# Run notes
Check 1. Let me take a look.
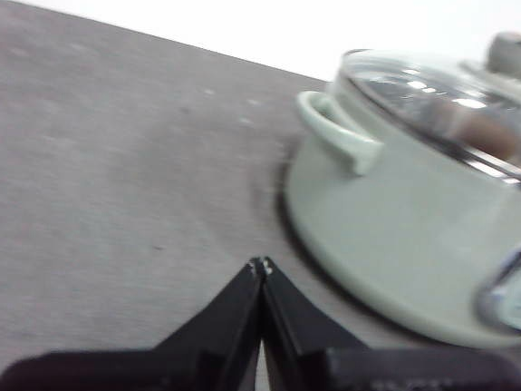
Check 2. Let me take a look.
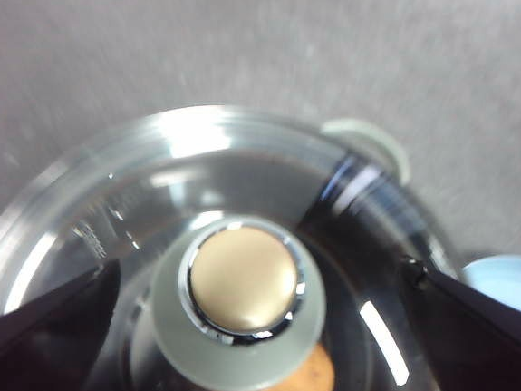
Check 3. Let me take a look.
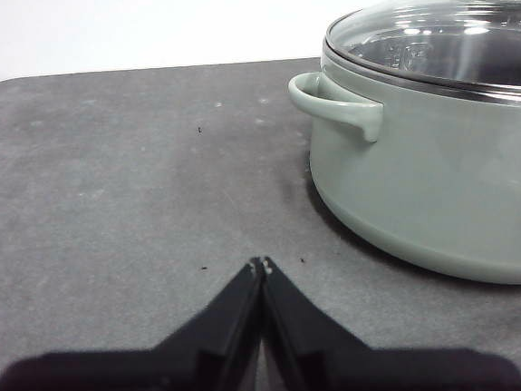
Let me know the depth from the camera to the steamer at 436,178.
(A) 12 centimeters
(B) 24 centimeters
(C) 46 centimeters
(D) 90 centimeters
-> (B)
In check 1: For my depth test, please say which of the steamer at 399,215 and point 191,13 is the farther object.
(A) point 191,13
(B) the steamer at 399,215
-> (A)
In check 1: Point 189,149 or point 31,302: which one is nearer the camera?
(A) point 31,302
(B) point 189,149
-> (A)
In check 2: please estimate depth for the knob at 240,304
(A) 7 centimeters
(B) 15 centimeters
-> (B)
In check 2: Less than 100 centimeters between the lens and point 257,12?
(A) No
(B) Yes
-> (B)
